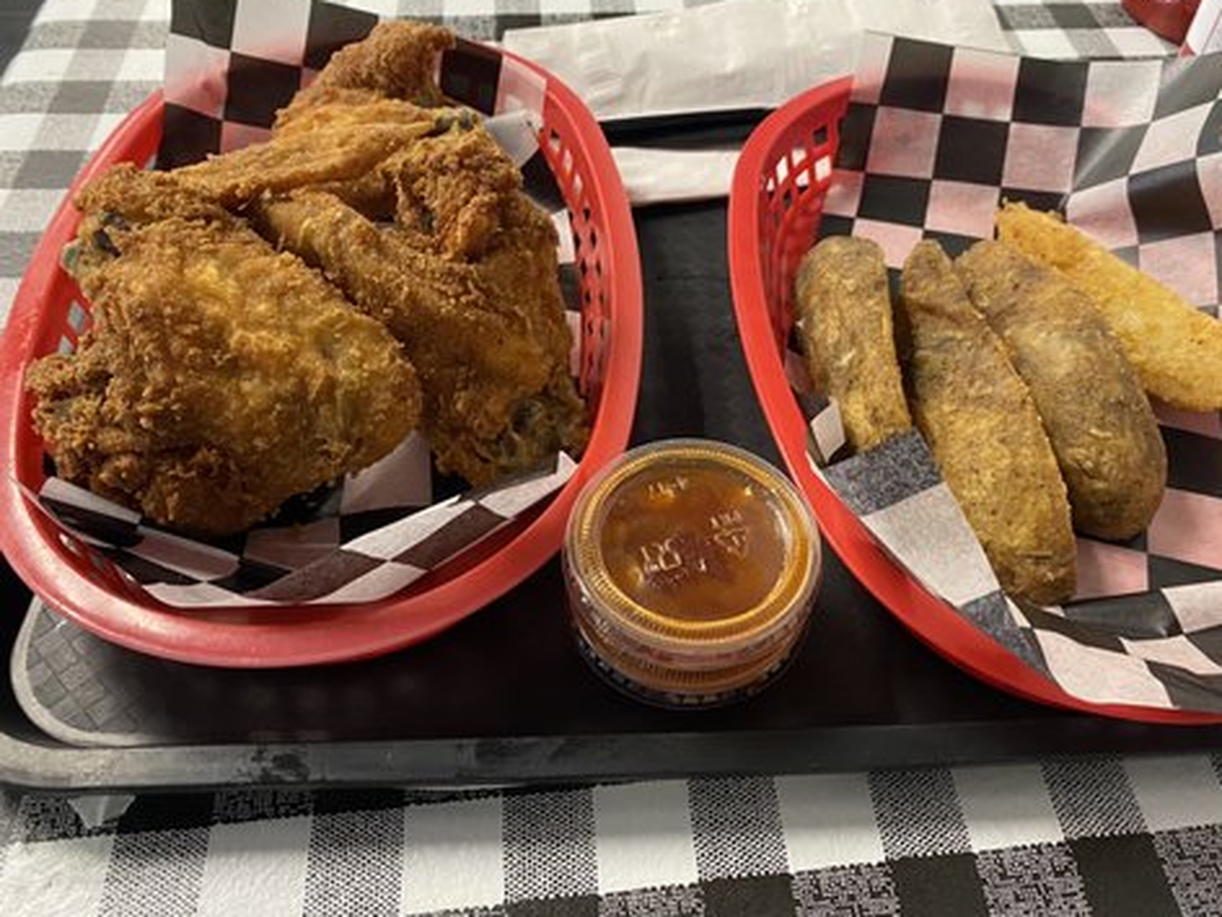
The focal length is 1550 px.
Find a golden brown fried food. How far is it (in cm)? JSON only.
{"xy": [216, 382], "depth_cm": 37.9}
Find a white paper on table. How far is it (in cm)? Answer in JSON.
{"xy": [741, 60], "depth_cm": 56.4}
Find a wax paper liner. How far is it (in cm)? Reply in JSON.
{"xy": [402, 488], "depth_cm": 42.9}
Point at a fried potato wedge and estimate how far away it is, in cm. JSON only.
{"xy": [985, 431], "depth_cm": 41.8}
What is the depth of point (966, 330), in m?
0.442
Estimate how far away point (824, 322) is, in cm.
44.5
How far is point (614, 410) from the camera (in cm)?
41.8
